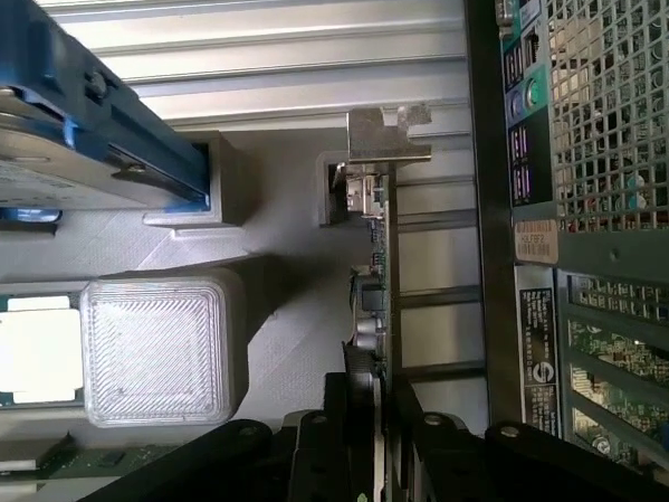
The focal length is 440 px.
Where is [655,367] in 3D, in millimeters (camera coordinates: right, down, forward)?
(156, 57, 211)

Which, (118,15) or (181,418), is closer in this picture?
(181,418)

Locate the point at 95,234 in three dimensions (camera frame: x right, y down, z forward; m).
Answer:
(-0.118, -0.008, 0.215)

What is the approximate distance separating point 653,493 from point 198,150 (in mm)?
170

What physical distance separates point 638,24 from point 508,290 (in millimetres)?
122

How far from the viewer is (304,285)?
0.714 ft

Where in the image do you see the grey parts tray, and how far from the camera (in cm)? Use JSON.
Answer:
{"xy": [280, 258], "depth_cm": 21.7}

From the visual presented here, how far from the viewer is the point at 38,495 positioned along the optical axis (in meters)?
0.21

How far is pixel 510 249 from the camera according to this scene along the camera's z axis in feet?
0.70

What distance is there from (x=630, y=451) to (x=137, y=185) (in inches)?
9.76

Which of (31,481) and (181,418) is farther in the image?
(31,481)

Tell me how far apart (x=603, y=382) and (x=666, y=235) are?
11.9cm

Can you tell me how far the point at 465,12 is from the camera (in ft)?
0.70

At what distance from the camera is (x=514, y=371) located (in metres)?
0.21

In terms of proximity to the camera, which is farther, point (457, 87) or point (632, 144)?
point (457, 87)

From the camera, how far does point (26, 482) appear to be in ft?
0.63

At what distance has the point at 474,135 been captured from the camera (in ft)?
0.70

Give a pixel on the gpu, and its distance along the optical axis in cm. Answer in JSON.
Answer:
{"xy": [380, 291], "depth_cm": 14.8}

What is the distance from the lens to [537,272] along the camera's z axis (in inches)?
8.35
